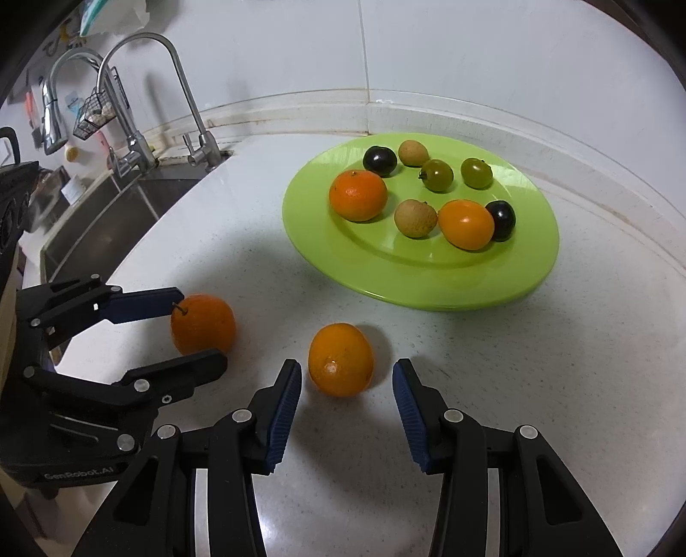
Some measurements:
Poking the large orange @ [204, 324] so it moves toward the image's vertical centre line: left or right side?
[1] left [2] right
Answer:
1
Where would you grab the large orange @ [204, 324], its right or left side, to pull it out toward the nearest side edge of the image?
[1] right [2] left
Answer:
2
